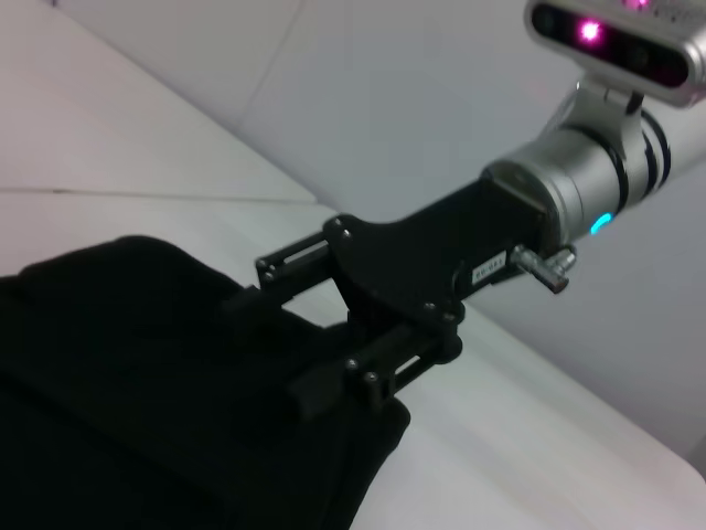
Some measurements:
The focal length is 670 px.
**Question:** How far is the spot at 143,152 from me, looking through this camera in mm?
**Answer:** 698

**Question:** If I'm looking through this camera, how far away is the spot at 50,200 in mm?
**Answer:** 492

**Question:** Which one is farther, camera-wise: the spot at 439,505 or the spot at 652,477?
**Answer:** spot at 652,477

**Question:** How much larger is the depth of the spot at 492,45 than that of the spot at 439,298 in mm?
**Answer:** 563

